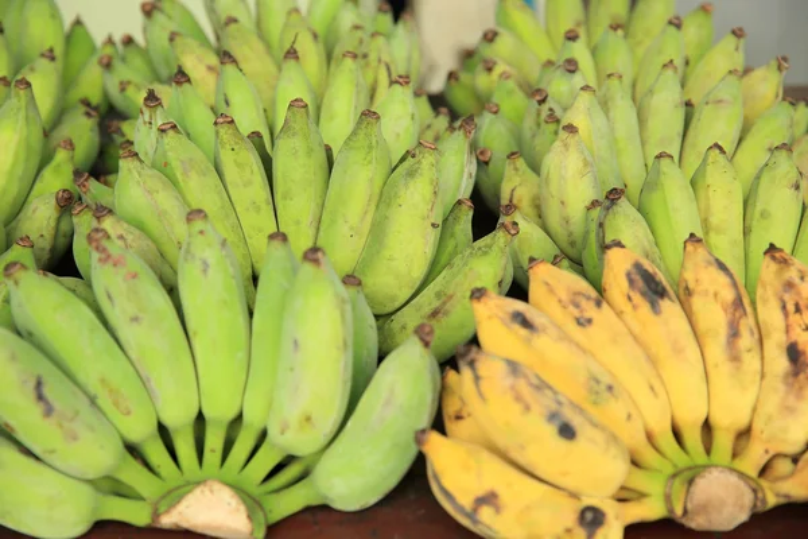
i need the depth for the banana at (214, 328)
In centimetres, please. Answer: The camera is 67.1 centimetres from the banana at (214, 328).
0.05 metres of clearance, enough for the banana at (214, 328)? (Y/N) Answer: Y
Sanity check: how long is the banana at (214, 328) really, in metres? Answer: About 0.130 metres.
